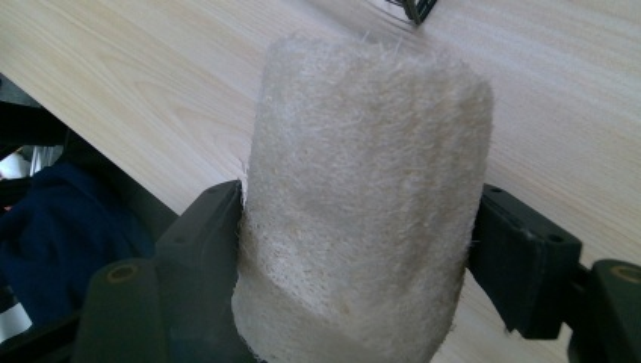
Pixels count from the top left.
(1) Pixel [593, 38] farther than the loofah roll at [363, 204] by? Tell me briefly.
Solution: Looks like 8.0 cm.
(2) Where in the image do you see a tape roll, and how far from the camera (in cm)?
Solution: I'd need a view that shows the tape roll, and this one doesn't.
